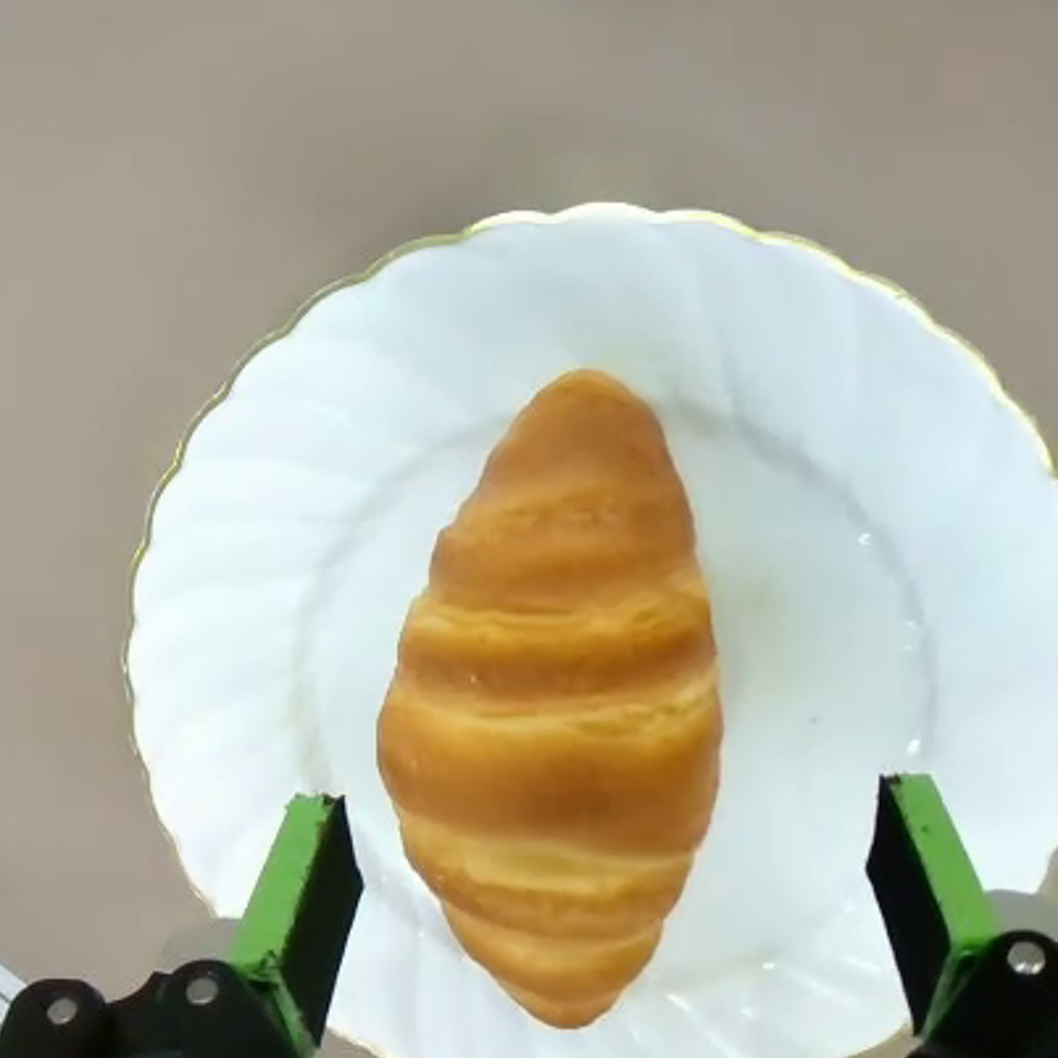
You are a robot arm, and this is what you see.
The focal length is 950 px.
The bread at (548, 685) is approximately 2.5 inches in width.
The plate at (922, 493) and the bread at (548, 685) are 3.4 inches apart.
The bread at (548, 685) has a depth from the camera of 6.6 inches.
